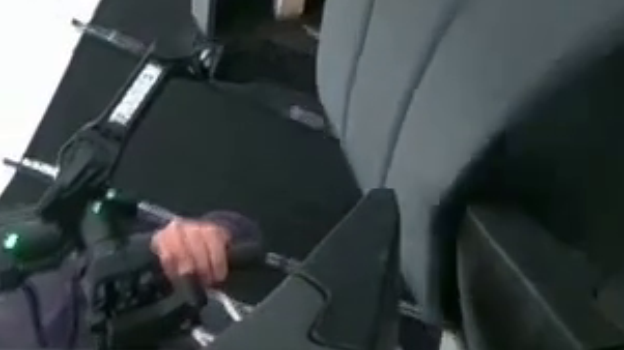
the surface at (x=154, y=183) camera range	2.40 meters.
the surface at (x=312, y=133) depth	2.53 meters.
distance from camera to the surface at (x=162, y=129)	2.45 meters.
the surface at (x=86, y=11) distance from lens	2.43 meters.
camera range to the surface at (x=100, y=102)	2.39 meters.
measured distance the surface at (x=86, y=11) to the surface at (x=312, y=133)	0.93 meters.
range to the surface at (x=146, y=11)	2.47 meters.
depth to the surface at (x=160, y=170)	2.42 meters.
